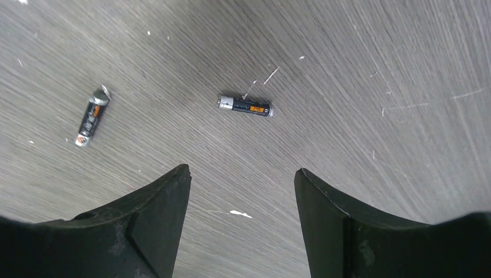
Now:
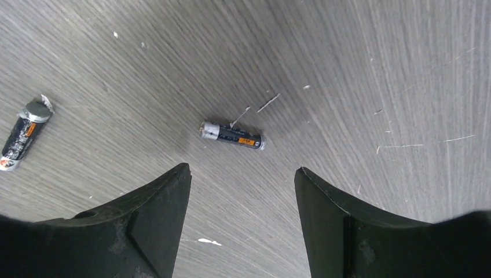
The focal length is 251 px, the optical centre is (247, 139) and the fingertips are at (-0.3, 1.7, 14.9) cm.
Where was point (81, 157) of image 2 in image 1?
[131, 135]
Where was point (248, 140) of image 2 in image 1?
[258, 107]
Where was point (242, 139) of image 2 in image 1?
[253, 107]
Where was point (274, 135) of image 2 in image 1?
[281, 104]
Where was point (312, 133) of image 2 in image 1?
[315, 100]
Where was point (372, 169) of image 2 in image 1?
[382, 133]
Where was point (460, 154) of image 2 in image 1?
[474, 111]
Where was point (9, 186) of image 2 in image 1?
[82, 162]
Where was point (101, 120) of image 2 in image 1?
[143, 102]
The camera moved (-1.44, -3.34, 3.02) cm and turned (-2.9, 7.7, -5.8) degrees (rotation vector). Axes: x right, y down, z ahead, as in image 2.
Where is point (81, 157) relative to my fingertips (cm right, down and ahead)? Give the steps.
Match in image 1: (131, 135)
Lens distortion: small
With the camera's turn undone = (131, 135) rotated by (2.9, -7.7, 5.8) degrees = (88, 107)
Shift in y = 107 - 157 = -50 px
Pixels from centre = 107 - 139 = -32 px
Depth = (focal length × move down - pixels from centre × move ahead) / shift = (251 × (-3.34) - (-32) × 3.02) / (-50) = (-838.34 - (-96.64)) / (-50) = -741.7 / (-50) = 14.8 cm
Right of the camera = (x - centre x) × depth / focal length = (81 - 247) × 14.8 / 251 = -9.8 cm
Down from the camera = (y - centre y) × depth / focal length = (157 - 139) × 14.8 / 251 = 1.1 cm
Offset = (right, down, depth) - fingertips = (-9.8, 1.1, 14.8) - (-0.3, 1.7, 14.9) = (-9.5, -0.6, -0.1) cm
If I closed now, would that point be between the fingertips? no
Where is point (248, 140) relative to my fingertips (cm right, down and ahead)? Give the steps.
Match in image 1: (258, 107)
Lens distortion: small
With the camera's turn undone = (258, 107) rotated by (2.9, -7.7, 5.8) degrees = (228, 93)
Shift in y = 93 - 140 = -47 px
Pixels from centre = 93 - 139 = -46 px
Depth = (focal length × move down - pixels from centre × move ahead) / shift = (251 × (-3.34) - (-46) × 3.02) / (-47) = (-838.34 - (-138.92)) / (-47) = -699.42 / (-47) = 14.9 cm
Right of the camera = (x - centre x) × depth / focal length = (248 - 247) × 14.9 / 251 = 0.1 cm
Down from the camera = (y - centre y) × depth / focal length = (140 - 139) × 14.9 / 251 = 0.1 cm
Offset = (right, down, depth) - fingertips = (0.1, 0.1, 14.9) - (-0.3, 1.7, 14.9) = (0.4, -1.6, 0.0) cm
If I closed now, would that point be between the fingertips? maybe
